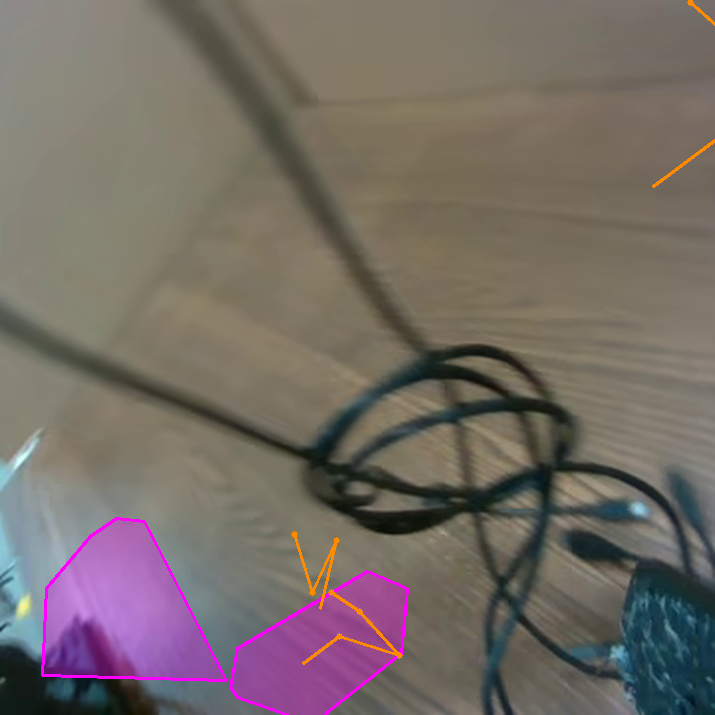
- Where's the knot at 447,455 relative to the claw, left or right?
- I'm going with right.
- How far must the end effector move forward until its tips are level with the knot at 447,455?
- 35.9 centimetres ahead.
